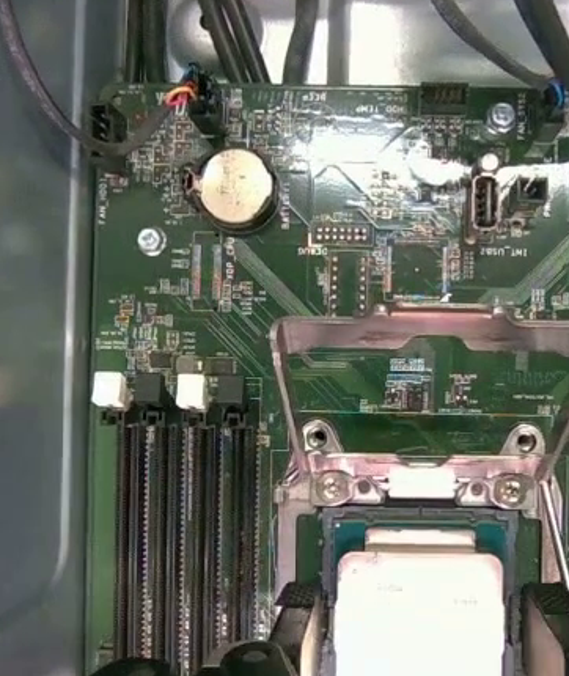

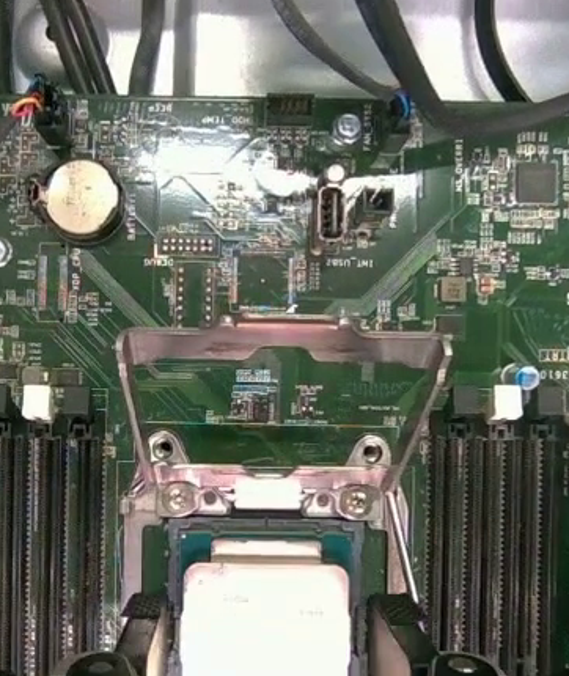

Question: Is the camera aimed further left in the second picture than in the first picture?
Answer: no

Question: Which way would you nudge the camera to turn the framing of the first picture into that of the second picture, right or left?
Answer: right

